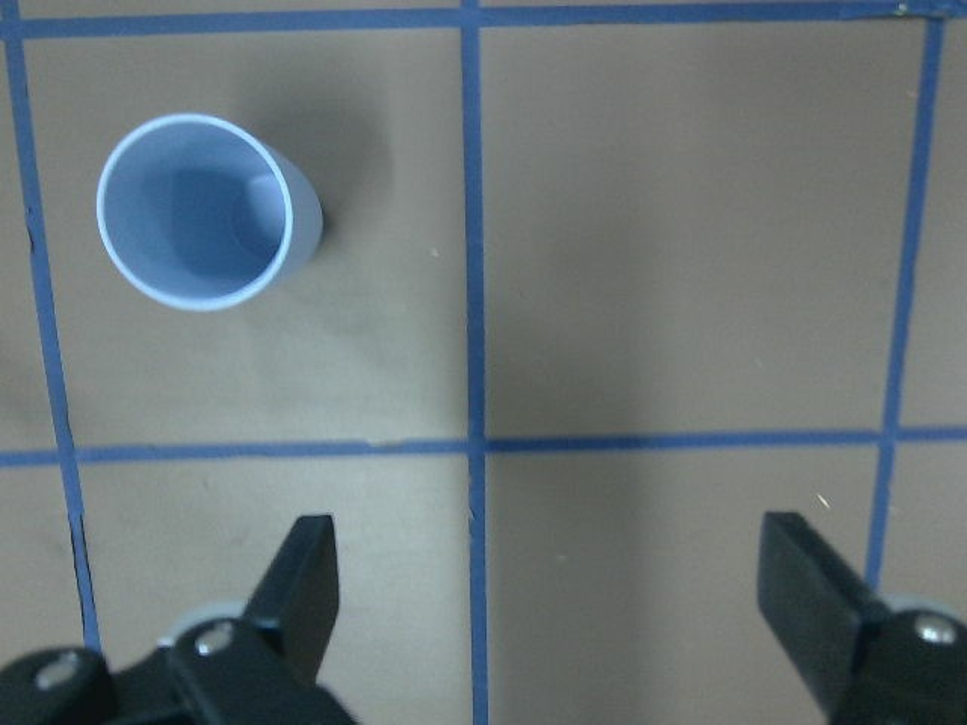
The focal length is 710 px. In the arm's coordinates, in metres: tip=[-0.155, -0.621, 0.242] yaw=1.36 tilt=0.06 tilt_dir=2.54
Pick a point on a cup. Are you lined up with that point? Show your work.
Cup: pixel (209, 218)
Where the gripper would land: (517, 363)
Error right in the picture ≈ -0.159 m
Error up in the picture ≈ 0.083 m
Picture right, in the arm's axes = (cos(yaw), sin(yaw)) = (cos(1.36), sin(1.36)) = (0.209, 0.978)
Picture up, in the arm's axes = (-sin(yaw), cos(yaw)) = (-0.978, 0.209)
Move = error right × picture right + error up × picture up = -0.159 × (0.209, 0.978) + 0.083 × (-0.978, 0.209) = (-0.114, -0.138) m
Target = tip + move = (-0.155, -0.621) + (-0.114, -0.138) = (-0.269, -0.759) m
Distance to move = √((-0.114)² + (-0.138)²) = 0.179 m
Lined up (within 0.02 m)? 0.179 ≥ 0.02, so no
